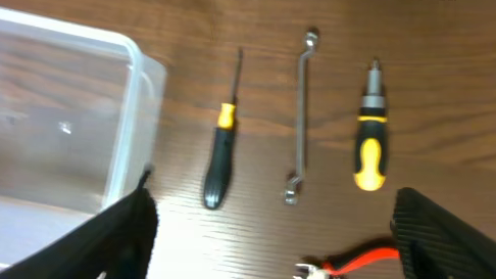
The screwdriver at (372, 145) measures 0.024 meters across.
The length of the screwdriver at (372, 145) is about 0.126 meters.
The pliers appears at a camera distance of 0.314 meters.
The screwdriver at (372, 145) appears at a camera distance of 0.296 meters.
